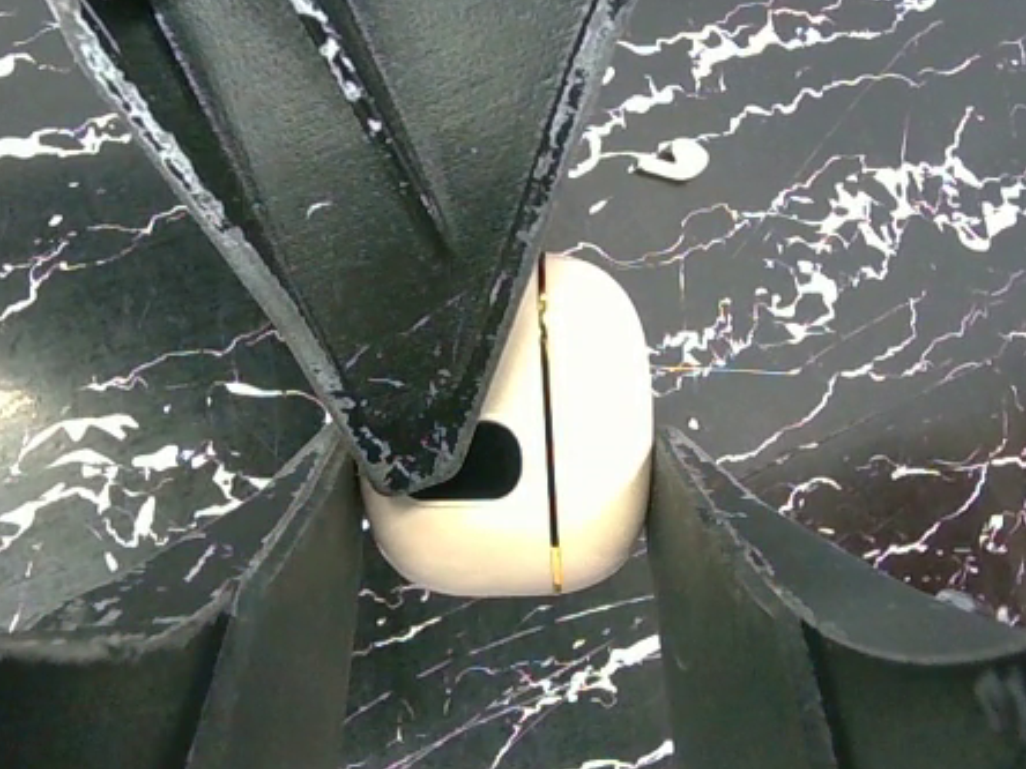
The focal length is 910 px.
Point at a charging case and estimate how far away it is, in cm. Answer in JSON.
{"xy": [590, 386], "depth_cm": 12.7}
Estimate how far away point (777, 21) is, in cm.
47.3
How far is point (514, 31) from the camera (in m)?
0.10
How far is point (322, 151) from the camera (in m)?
0.11
